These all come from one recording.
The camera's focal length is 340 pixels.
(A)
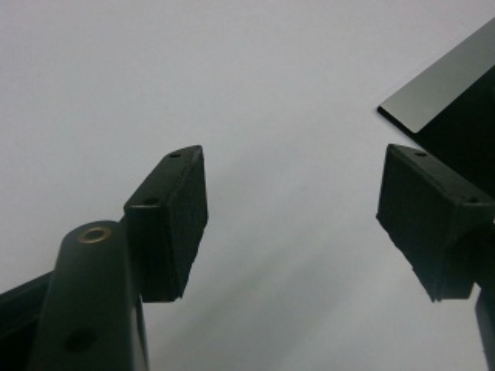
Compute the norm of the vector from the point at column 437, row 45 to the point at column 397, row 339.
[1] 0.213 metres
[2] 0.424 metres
[1] 0.213 metres
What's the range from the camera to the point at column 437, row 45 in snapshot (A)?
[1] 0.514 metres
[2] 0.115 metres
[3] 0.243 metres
[3] 0.243 metres
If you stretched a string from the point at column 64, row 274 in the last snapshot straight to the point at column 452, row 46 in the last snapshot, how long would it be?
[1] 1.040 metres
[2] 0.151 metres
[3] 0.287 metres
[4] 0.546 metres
[3] 0.287 metres
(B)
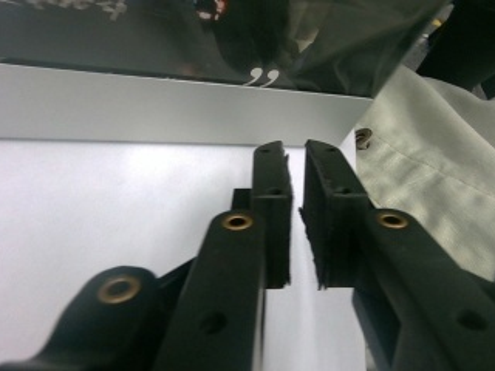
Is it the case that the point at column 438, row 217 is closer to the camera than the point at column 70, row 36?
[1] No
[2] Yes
[1] No
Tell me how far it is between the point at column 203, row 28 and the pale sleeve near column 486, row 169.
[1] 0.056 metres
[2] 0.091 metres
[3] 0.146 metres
[3] 0.146 metres
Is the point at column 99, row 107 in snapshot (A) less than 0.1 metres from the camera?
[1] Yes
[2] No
[2] No
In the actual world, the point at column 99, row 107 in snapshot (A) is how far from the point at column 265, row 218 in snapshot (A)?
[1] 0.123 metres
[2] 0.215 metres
[1] 0.123 metres
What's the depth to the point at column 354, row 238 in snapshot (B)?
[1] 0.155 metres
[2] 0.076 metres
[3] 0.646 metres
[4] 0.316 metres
[2] 0.076 metres
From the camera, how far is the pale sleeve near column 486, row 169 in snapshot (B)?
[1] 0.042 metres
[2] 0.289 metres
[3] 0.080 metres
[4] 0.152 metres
[4] 0.152 metres
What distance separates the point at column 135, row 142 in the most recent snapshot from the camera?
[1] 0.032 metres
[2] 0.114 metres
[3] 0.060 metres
[2] 0.114 metres
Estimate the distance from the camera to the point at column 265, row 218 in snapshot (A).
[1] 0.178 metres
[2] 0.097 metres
[1] 0.178 metres
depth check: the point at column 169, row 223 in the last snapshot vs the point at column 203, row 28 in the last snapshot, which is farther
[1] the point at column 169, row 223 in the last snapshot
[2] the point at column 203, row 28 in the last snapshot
[1] the point at column 169, row 223 in the last snapshot
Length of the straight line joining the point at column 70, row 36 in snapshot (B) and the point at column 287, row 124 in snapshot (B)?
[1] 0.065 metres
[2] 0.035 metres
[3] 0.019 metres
[1] 0.065 metres
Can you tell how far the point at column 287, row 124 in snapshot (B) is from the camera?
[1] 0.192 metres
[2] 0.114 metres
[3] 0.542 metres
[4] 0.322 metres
[2] 0.114 metres
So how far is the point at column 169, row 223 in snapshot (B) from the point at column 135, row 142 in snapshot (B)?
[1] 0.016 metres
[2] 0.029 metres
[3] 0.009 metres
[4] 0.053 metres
[2] 0.029 metres
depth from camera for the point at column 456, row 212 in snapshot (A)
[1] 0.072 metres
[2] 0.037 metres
[1] 0.072 metres
